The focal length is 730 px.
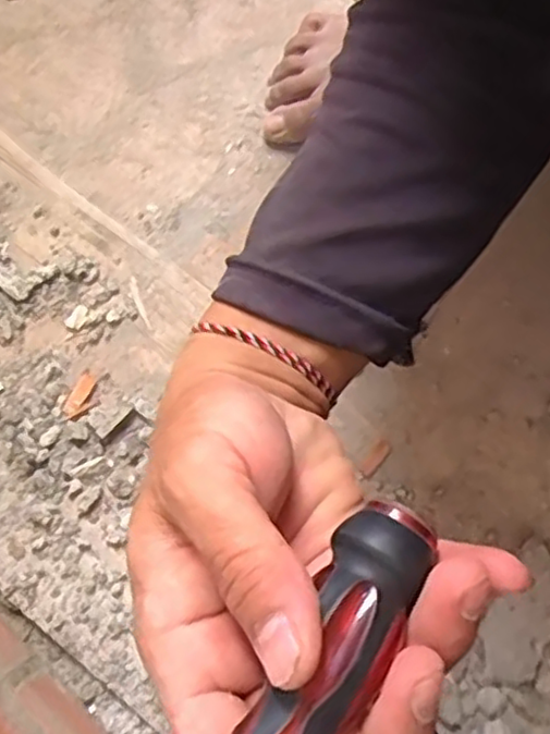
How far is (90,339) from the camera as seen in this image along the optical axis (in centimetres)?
49.8

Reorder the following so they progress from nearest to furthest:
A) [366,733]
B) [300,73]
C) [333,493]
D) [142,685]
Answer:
1. [366,733]
2. [333,493]
3. [142,685]
4. [300,73]

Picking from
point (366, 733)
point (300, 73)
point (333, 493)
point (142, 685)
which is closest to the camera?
point (366, 733)

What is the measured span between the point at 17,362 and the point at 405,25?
1.137 ft

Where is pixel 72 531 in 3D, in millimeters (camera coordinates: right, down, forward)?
(-133, 107, 477)

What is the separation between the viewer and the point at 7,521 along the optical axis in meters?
0.48

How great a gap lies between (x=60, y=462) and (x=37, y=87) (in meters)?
0.28

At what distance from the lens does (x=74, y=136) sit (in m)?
0.52

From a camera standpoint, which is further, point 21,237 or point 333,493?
point 21,237

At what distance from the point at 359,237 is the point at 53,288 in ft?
0.99

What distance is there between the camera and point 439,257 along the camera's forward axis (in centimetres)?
27.3

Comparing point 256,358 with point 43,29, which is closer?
point 256,358

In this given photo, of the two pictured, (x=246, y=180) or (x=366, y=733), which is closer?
(x=366, y=733)

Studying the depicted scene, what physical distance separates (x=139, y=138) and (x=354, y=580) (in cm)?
41.7

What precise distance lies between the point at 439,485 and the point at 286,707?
1.097ft

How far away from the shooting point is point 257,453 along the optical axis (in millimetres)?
211

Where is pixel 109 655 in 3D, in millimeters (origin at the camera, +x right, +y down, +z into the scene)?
(-105, 180, 469)

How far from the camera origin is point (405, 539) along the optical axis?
204 millimetres

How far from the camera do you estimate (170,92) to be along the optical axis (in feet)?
1.75

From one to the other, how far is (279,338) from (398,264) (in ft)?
0.17

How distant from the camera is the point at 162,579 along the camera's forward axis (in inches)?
8.26

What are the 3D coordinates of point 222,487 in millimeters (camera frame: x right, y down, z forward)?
(-14, 32, 199)

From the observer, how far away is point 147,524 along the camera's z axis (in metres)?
0.21
